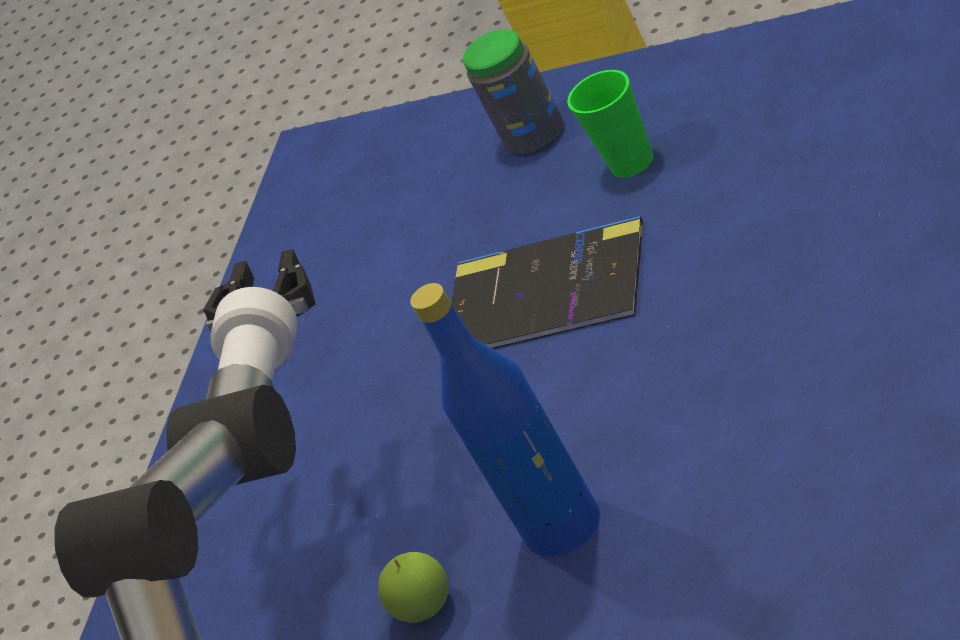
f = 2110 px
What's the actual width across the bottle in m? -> 0.07
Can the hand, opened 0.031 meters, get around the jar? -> no
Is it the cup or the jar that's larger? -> jar
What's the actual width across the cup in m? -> 0.06
